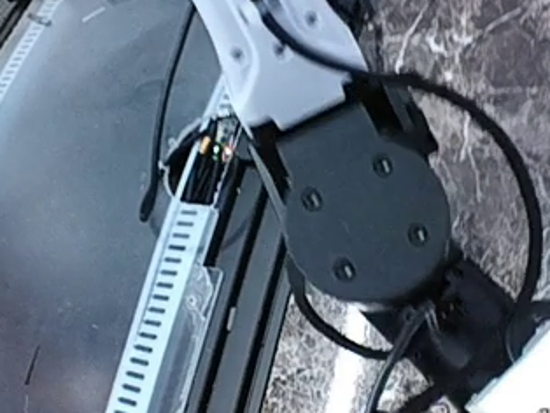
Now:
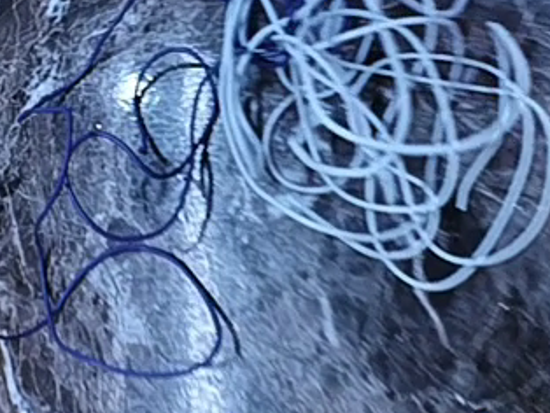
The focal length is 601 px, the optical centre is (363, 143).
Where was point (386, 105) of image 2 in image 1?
out of view
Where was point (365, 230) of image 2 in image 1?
out of view
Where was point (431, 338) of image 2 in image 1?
out of view
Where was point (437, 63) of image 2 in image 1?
out of view
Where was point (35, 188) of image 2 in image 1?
out of view
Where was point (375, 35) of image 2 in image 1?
out of view
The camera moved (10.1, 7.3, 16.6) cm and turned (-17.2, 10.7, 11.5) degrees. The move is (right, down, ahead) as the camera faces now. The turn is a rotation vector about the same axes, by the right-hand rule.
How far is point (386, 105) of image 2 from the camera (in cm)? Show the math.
Same point in image 1: out of view, so can't triangulate
Estimated depth ≈ 20.3 cm
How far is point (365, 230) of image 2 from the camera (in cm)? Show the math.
Same point in image 1: out of view, so can't triangulate
Estimated depth ≈ 19.4 cm
